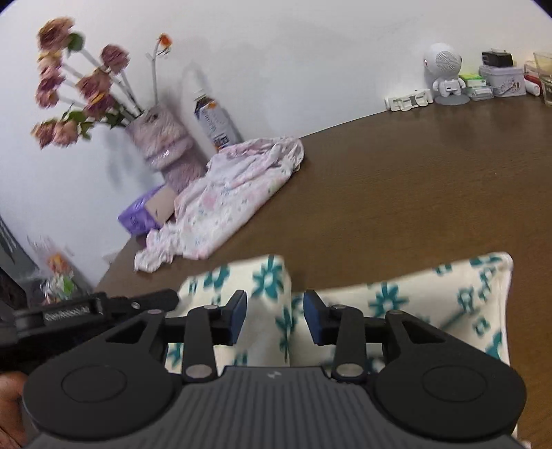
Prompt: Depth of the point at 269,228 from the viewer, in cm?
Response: about 33.6 centimeters

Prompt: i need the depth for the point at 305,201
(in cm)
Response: about 34.7 centimeters

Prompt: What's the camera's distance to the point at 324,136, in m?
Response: about 0.509 meters

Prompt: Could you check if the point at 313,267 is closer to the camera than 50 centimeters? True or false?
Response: true

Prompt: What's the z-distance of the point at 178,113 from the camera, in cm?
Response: about 60.2 centimeters

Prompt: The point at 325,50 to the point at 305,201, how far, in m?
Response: about 0.364 meters

